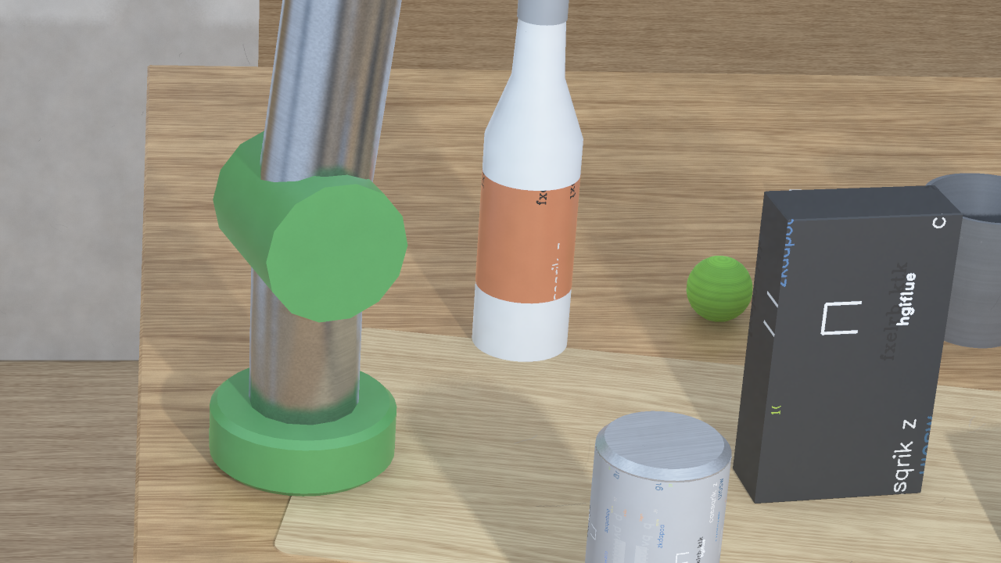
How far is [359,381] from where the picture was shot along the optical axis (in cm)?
137.9

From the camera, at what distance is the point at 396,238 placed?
4.313 feet

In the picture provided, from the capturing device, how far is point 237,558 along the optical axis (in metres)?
1.295

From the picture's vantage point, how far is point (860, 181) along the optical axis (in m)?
1.825

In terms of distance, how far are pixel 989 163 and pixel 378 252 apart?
2.347 feet

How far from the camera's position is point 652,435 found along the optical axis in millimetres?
1189

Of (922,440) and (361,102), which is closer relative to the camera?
(361,102)

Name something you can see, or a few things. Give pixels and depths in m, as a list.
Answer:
- bottle (529, 198): 1.473 m

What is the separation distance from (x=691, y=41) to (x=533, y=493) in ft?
9.297

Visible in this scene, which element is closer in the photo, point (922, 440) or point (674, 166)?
point (922, 440)

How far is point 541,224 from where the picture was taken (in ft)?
4.860

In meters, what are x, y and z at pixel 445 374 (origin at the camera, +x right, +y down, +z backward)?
(-0.034, 0.057, -1.498)

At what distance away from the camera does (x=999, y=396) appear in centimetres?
151.7

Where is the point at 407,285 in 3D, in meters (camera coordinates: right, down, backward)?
(-0.061, 0.002, -1.614)

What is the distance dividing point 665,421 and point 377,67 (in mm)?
246

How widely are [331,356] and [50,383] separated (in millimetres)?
1617

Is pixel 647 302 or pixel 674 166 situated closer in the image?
pixel 647 302

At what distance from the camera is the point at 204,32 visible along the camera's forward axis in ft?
9.158
